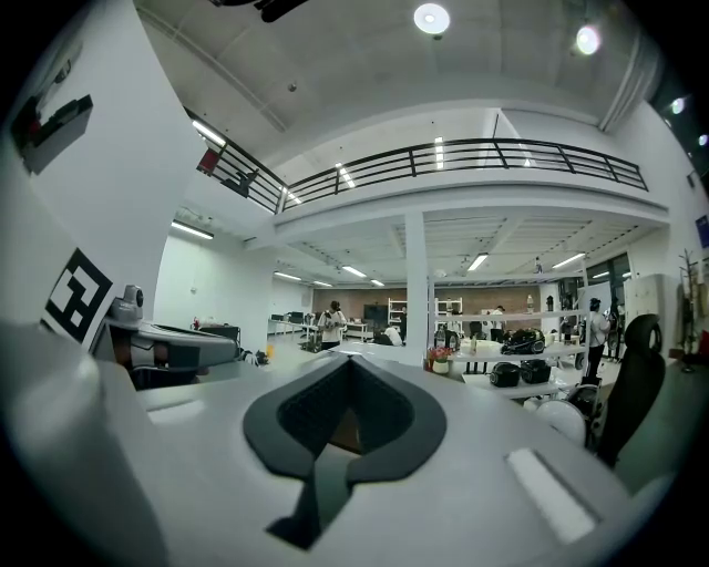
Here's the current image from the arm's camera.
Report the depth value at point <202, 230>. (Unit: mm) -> Roughly 2095mm.
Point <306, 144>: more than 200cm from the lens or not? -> yes
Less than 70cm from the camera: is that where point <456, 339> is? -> no
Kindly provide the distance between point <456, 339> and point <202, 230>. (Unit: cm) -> I get 385.0cm.
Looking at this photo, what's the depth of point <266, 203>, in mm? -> The camera is 2887mm from point <266, 203>.
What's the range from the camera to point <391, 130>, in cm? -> 352.0cm or so.
